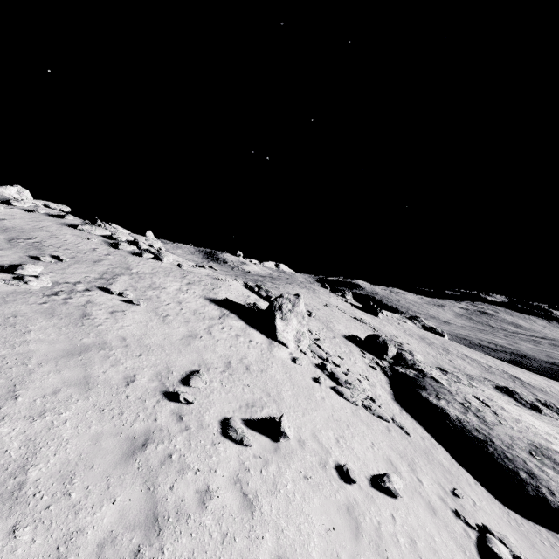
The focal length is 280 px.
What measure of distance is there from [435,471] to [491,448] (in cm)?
552

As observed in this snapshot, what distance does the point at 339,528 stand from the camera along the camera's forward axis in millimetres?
7047

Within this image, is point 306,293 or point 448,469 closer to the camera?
point 448,469

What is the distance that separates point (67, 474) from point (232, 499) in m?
3.49

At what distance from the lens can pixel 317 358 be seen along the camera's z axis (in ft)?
59.2

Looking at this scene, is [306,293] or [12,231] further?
[306,293]

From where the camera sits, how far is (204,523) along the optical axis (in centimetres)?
575

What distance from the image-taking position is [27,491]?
5027 mm

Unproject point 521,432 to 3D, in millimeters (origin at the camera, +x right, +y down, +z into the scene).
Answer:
(15175, 9632, 17562)

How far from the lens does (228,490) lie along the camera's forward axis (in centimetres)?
667

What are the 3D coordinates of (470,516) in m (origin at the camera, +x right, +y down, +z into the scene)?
(7.01, 8.71, 10.27)

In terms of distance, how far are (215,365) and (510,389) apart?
34024 mm

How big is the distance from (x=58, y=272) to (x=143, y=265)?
562 centimetres

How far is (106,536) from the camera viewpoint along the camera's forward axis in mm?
4867

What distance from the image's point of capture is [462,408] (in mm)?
18594

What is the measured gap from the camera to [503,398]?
27.8m

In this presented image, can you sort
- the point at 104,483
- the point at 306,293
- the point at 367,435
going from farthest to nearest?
1. the point at 306,293
2. the point at 367,435
3. the point at 104,483

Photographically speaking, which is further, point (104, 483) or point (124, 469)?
point (124, 469)

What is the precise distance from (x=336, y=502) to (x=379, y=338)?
21.8m

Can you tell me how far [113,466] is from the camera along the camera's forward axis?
6.05 meters

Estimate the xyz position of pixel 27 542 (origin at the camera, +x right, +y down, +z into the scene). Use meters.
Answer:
(-3.97, 4.15, 4.40)

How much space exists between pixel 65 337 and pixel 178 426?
516cm

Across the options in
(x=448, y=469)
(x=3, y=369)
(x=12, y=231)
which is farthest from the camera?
(x=12, y=231)
